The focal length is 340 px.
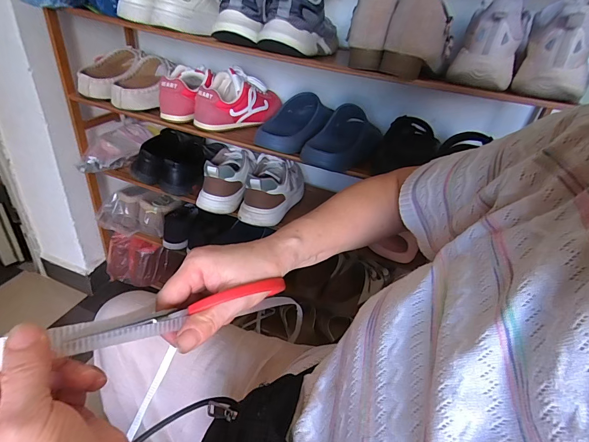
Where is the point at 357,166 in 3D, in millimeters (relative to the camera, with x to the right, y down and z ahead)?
(120, -103, 640)

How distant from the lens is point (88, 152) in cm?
83.3

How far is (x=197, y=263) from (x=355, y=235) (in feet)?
0.553

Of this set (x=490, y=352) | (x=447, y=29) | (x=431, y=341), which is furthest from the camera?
(x=447, y=29)

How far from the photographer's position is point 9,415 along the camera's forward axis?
0.538 ft

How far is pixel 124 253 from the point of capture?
973 millimetres

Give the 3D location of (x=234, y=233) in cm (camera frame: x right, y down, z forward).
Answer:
(-15.6, 3.2, 88.1)

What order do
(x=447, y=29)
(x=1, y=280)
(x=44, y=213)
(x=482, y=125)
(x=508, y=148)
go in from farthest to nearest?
1. (x=1, y=280)
2. (x=44, y=213)
3. (x=482, y=125)
4. (x=447, y=29)
5. (x=508, y=148)

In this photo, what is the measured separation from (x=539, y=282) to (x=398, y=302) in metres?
0.091

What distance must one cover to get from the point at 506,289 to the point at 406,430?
0.318 feet

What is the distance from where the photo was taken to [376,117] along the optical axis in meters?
0.784

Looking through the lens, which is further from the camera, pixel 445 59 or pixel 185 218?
pixel 185 218

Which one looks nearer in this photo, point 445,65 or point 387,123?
point 445,65

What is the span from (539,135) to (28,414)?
0.343 m

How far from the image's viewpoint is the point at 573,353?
0.148 meters

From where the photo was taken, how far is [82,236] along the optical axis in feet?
3.076

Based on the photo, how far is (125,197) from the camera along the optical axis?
915 mm

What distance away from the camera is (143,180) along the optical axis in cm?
80.5

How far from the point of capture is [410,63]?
49.0cm

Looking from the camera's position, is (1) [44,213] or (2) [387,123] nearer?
(2) [387,123]

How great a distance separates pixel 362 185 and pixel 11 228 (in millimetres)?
1087

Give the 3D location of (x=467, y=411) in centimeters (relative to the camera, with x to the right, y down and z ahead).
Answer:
(8.5, 9.4, 16.6)

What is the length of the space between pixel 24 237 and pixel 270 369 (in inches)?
37.98
